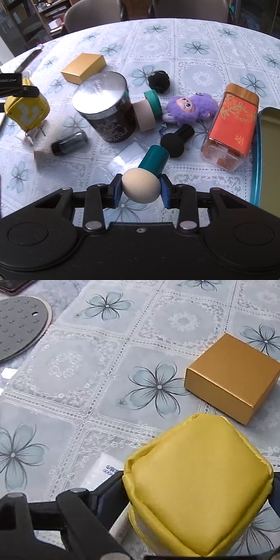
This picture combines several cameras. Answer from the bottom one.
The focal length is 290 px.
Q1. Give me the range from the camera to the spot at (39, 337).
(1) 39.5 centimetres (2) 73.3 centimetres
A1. (1)

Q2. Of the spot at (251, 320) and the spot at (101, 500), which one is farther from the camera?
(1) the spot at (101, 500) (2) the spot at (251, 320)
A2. (2)

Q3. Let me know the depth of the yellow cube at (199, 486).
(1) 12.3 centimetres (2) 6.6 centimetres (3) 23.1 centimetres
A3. (1)

